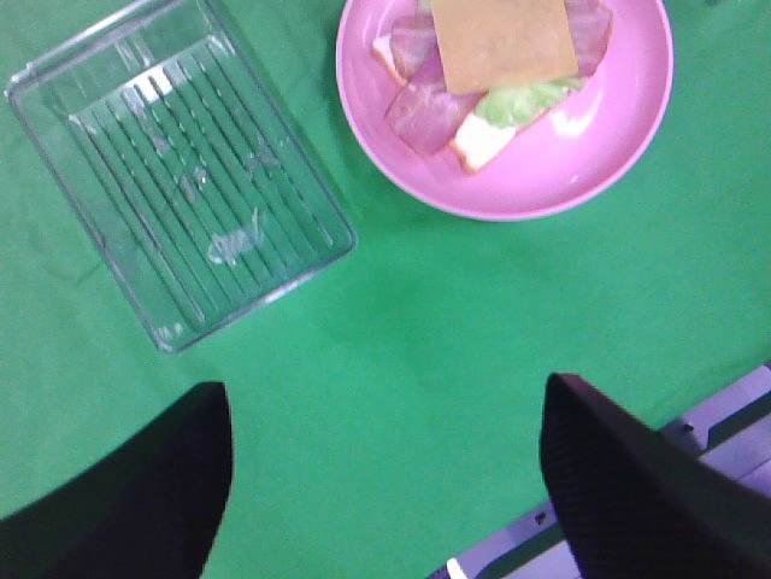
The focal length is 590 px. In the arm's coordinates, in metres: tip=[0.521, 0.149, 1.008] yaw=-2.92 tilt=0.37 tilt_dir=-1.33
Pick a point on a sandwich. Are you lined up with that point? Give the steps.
Sandwich: pixel (483, 66)
Going straight down, the gripper lands at: (375, 311)
Offset right in the image: about 0.064 m
Offset up in the image: about 0.155 m
Image right, in the arm's axes = (cos(yaw), sin(yaw)) = (cos(-2.92), sin(-2.92)) = (-0.976, -0.220)
Image up, in the arm's axes = (-sin(yaw), cos(yaw)) = (0.220, -0.976)
Move = offset right * image right + offset up * image up = 0.064 * (-0.976, -0.220) + 0.155 * (0.220, -0.976) = (-0.028, -0.165) m
Goal = tip + move = (0.521, 0.149) + (-0.028, -0.165) = (0.493, -0.016) m
Distance to move = sqrt((-0.028)^2 + (-0.165)^2) = 0.167 m
Lined up (within 0.02 m)? 0.167 >= 0.02, so no
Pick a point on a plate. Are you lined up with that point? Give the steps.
Plate: pixel (590, 139)
Going straight down, the gripper lands at: (375, 311)
Offset right in the image: about 0.140 m
Offset up in the image: about 0.117 m
Image right, in the arm's axes = (cos(yaw), sin(yaw)) = (cos(-2.92), sin(-2.92)) = (-0.976, -0.220)
Image up, in the arm's axes = (-sin(yaw), cos(yaw)) = (0.220, -0.976)
Move = offset right * image right + offset up * image up = 0.140 * (-0.976, -0.220) + 0.117 * (0.220, -0.976) = (-0.111, -0.145) m
Goal = tip + move = (0.521, 0.149) + (-0.111, -0.145) = (0.410, 0.004) m
Distance to move = sqrt((-0.111)^2 + (-0.145)^2) = 0.183 m
Lined up (within 0.02 m)? 0.183 >= 0.02, so no
